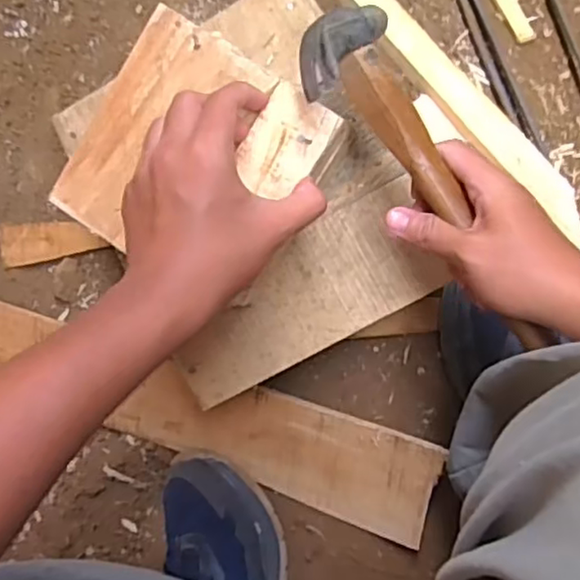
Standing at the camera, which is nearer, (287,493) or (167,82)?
(167,82)

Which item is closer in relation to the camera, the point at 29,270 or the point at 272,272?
the point at 272,272

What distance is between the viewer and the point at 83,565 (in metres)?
0.483

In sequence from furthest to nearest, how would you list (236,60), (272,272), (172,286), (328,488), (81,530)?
(81,530)
(328,488)
(272,272)
(236,60)
(172,286)

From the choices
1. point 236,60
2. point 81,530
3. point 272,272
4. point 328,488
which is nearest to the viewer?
point 236,60

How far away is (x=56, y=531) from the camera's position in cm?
67.7

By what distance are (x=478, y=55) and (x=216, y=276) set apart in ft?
1.278

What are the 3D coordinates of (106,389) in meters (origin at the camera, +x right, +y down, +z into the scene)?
(-0.085, 0.046, 0.313)

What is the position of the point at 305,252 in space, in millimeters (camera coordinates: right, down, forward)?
(13, -30, 495)

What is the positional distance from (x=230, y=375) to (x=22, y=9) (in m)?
0.459

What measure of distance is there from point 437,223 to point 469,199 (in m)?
0.025

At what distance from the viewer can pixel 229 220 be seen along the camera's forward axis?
1.187ft

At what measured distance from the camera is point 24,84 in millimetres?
684

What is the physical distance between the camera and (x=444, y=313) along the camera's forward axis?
0.552 meters

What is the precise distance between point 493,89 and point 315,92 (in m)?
0.285

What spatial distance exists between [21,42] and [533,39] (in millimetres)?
525

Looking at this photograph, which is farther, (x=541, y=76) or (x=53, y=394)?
(x=541, y=76)

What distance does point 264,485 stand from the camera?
23.84 inches

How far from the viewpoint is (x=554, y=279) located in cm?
34.8

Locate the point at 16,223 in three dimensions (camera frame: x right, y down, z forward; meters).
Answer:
(-0.283, -0.070, 0.696)

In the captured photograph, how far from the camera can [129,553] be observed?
2.282 ft

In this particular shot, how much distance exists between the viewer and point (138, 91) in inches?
17.11

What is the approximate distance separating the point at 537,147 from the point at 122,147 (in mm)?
363
